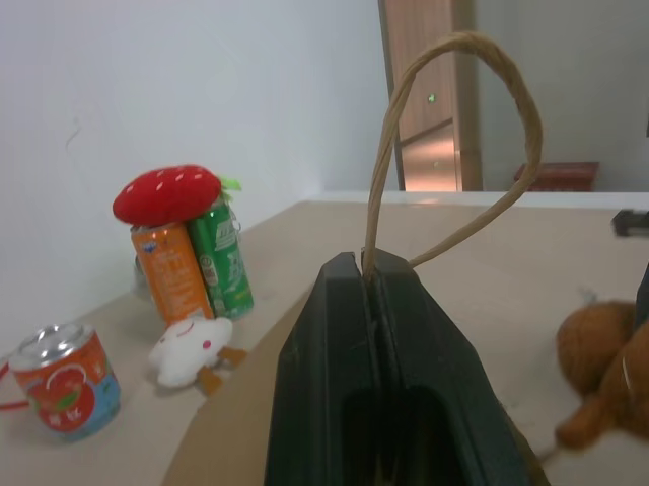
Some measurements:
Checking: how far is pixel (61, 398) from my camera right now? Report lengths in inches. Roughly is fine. 13 inches.
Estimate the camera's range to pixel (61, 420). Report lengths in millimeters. 331 millimeters.
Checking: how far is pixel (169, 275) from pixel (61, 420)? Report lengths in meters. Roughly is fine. 0.16 meters.
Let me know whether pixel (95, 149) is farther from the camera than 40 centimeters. Yep.
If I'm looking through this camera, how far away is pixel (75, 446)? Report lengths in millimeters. 332 millimeters.
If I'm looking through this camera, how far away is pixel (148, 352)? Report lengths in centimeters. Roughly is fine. 45 centimeters.
